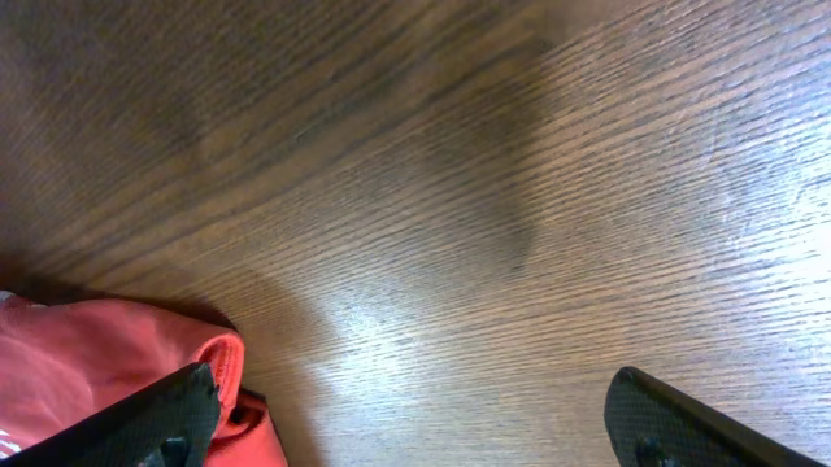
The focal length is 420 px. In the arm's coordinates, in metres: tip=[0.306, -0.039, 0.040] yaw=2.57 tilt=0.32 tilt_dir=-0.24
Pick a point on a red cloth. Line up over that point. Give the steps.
Red cloth: at (94, 349)
Where the gripper would land: (460, 263)
Offset right in the image ~ -0.164 m
Offset up in the image ~ -0.069 m
Image right, in the arm's axes = (cos(yaw), sin(yaw)) = (cos(2.57), sin(2.57)) = (-0.841, 0.541)
Image up, in the arm's axes = (-sin(yaw), cos(yaw)) = (-0.541, -0.841)
Move = offset right * image right + offset up * image up = -0.164 * (-0.841, 0.541) + (-0.069) * (-0.541, -0.841) = (0.175, -0.031) m
New position = tip + move = (0.306, -0.039) + (0.175, -0.031) = (0.481, -0.070) m
Distance to move = sqrt(0.175**2 + (-0.031)**2) = 0.178 m
Lined up already (within 0.02 m)? 0.178 >= 0.02, so no
